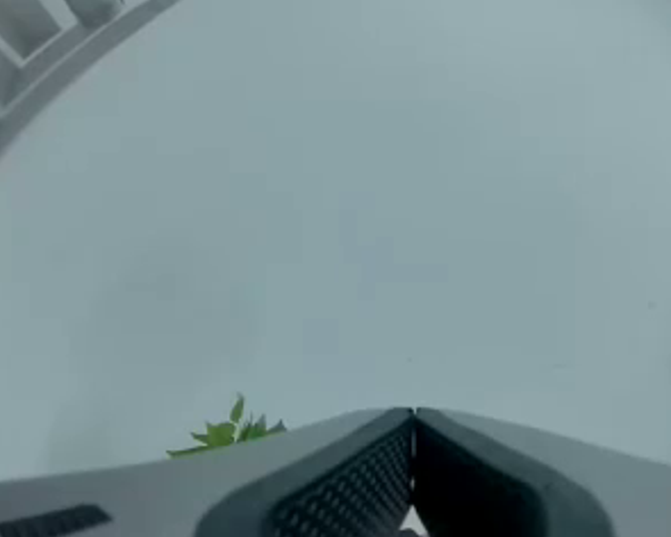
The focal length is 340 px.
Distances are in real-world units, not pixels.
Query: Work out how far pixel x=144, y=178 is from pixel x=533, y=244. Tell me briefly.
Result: Estimated: 0.781 m.
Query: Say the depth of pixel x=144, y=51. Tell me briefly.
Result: 0.719 m from the camera.
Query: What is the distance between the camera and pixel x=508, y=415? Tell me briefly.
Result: Roughly 0.535 m from the viewpoint.
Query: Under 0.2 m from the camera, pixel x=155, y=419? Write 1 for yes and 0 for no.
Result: 0
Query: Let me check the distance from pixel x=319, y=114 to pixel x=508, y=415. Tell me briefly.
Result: Roughly 0.680 m in a straight line.
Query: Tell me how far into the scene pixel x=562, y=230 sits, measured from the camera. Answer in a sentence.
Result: It's roughly 0.592 m from the lens.
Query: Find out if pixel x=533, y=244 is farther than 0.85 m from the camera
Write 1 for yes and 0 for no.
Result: 0
